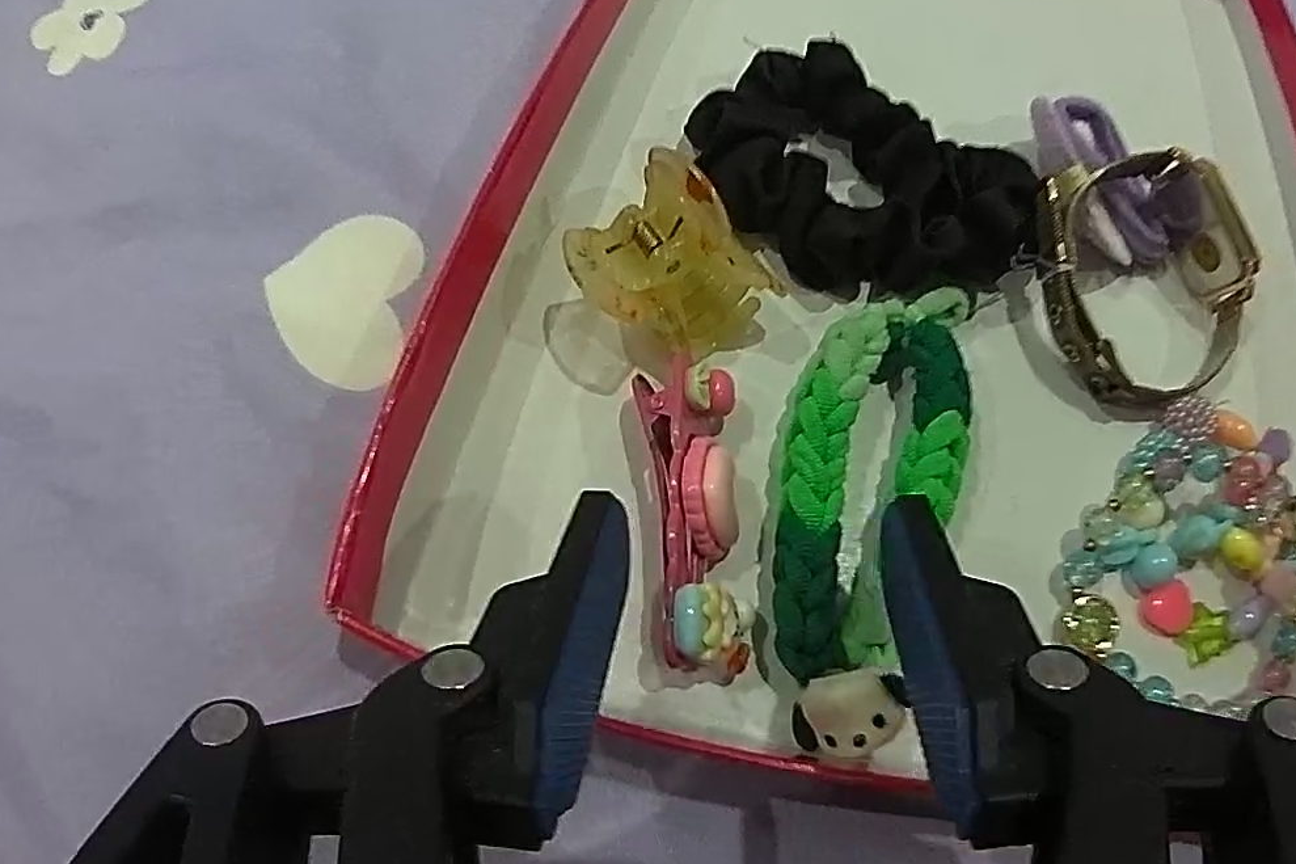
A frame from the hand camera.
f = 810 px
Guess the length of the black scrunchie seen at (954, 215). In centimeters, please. Approximately 7.7 cm.
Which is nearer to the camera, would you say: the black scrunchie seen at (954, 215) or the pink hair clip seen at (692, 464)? The pink hair clip.
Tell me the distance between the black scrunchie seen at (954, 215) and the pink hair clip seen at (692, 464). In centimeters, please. Approximately 8.2 cm.
